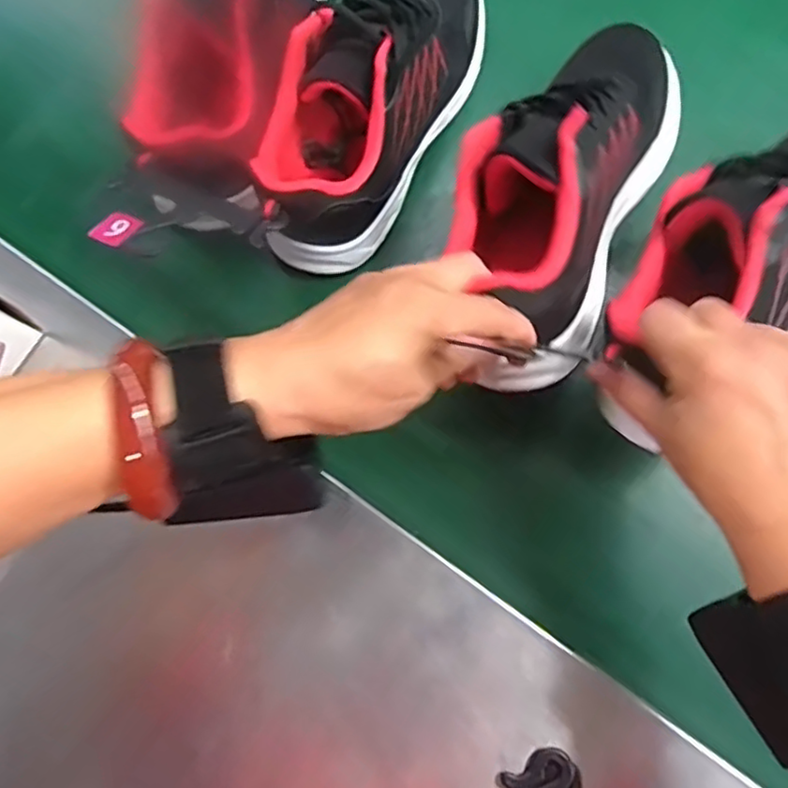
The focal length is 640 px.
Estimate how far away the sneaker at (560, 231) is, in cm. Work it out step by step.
Edges: (630, 24), (477, 383)
Real size across the view ≈ 23.3 cm
Apparent size = √((630 - 477)² + (383 - 24)²) = 390 px
Distance = focal length × real size / apparent size = 640 × 23.3 / 390 = 38.2 cm
